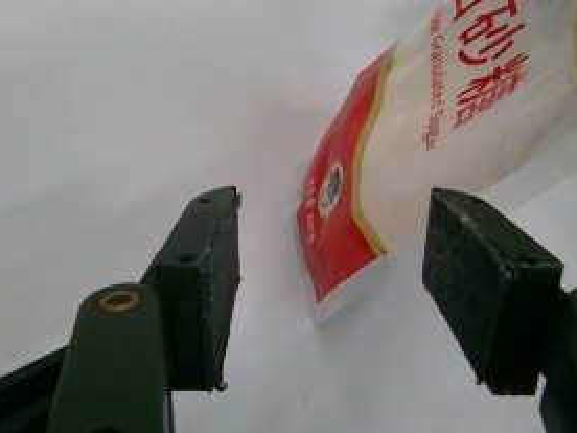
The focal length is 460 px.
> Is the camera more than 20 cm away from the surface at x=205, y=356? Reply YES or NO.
NO
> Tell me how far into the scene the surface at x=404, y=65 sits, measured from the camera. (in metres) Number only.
0.173
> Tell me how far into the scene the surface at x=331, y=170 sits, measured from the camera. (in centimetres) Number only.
18.6
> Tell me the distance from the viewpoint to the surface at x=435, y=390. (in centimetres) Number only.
20.5
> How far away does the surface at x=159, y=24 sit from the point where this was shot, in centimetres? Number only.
23.2
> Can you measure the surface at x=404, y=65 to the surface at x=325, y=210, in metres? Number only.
0.063
